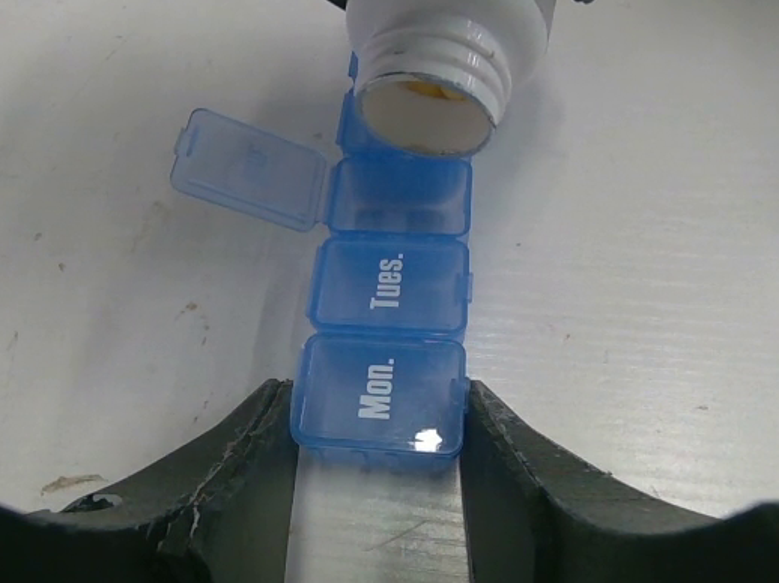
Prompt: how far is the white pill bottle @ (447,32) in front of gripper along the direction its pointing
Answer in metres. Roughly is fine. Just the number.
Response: 0.05

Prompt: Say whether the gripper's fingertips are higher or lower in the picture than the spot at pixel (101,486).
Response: higher

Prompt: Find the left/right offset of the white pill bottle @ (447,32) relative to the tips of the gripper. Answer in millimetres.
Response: 14 to the right

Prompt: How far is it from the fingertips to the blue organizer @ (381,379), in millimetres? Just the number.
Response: 18

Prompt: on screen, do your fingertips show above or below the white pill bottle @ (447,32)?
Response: below

